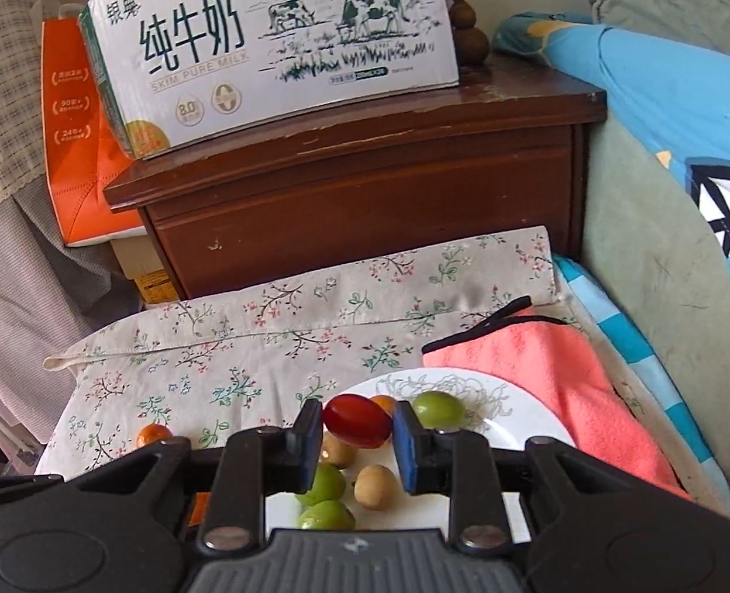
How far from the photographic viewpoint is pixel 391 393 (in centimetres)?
30.9

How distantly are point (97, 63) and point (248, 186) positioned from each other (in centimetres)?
23.6

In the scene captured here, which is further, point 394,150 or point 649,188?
point 394,150

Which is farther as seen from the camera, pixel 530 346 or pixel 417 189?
pixel 417 189

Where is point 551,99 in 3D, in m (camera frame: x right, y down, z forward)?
(0.164, -0.174, 0.330)

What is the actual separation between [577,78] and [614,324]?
9.79 inches

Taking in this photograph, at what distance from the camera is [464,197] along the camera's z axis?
0.40 metres

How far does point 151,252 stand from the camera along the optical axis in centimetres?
56.3

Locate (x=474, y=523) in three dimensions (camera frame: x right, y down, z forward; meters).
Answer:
(0.017, 0.035, 0.060)

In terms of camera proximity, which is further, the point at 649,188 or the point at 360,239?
the point at 360,239

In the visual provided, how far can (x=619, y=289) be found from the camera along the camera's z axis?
0.37 meters

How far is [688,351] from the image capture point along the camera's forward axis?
261 mm

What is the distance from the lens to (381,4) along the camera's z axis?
0.34 meters

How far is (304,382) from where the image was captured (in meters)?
0.35

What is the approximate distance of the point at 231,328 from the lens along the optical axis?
424mm

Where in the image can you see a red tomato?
(357, 421)

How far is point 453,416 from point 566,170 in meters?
0.28

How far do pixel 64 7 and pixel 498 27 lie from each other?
69.6cm
